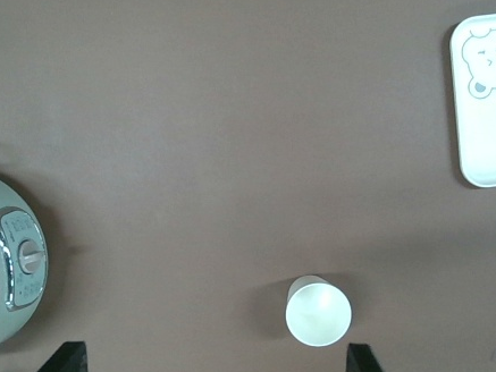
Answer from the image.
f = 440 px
**Question:** how wide would u say the cup is
Measure in millimeters.
**Answer:** 75 mm

